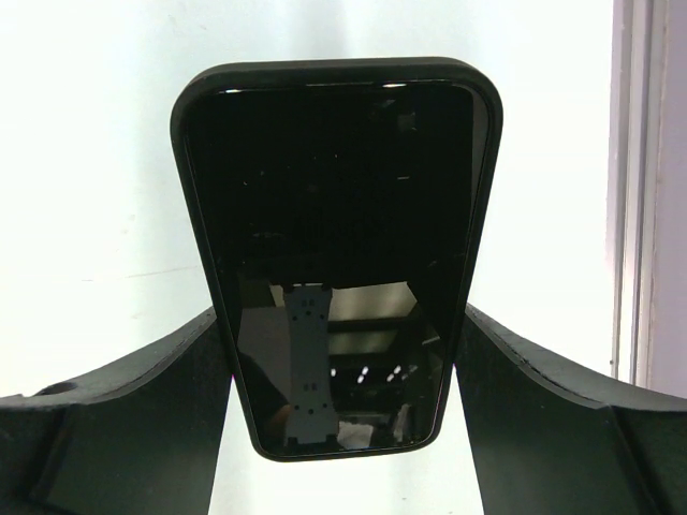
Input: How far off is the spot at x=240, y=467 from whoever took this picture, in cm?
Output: 31.0 centimetres, roughly.
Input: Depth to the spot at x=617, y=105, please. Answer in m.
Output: The spot at x=617, y=105 sits about 0.322 metres away.
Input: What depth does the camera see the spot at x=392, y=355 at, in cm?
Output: 14.0 centimetres, roughly.
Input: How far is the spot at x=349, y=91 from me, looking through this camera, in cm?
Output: Roughly 9.2 centimetres from the viewpoint.
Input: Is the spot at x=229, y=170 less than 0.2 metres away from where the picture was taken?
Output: yes
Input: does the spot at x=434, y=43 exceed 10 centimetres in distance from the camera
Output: yes
